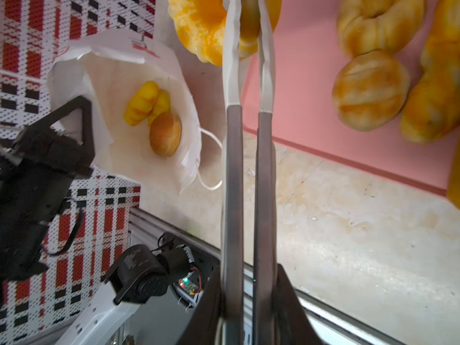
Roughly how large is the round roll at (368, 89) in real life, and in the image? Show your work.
True span ≈ 7.6 cm
Endpoints: (345, 66), (395, 116)
Apparent span = sqrt((395 - 345)^2 + (116 - 66)^2) = 71 px
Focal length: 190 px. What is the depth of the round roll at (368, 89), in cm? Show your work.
Distance from the camera = focal length * true span / apparent span = 190 * 7.6 / 71 = 20.3 cm
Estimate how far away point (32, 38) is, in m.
0.438
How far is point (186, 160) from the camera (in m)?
0.378
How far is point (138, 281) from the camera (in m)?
0.326
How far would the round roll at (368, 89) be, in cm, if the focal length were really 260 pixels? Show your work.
Distance from the camera = focal length * true span / apparent span = 260 * 7.6 / 71 = 27.8 cm
